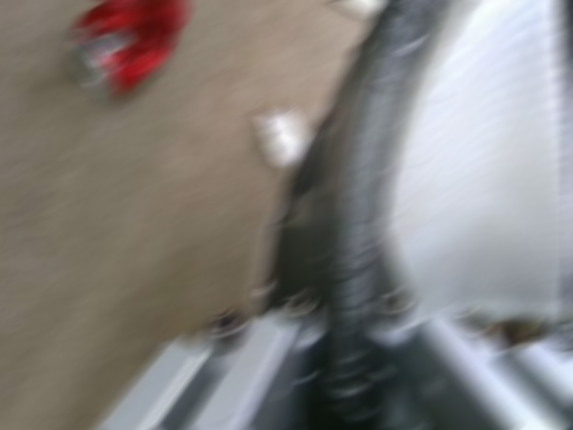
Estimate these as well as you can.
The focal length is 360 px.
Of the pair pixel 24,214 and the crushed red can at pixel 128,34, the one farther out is the crushed red can at pixel 128,34.
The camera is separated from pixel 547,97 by 4 in.
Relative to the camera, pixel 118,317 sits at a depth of 13 in.
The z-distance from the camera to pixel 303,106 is 21 in.
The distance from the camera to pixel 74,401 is 12 in.
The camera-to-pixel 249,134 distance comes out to 19 in.
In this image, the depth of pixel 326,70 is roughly 23 in.
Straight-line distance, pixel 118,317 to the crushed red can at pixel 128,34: 8 in.
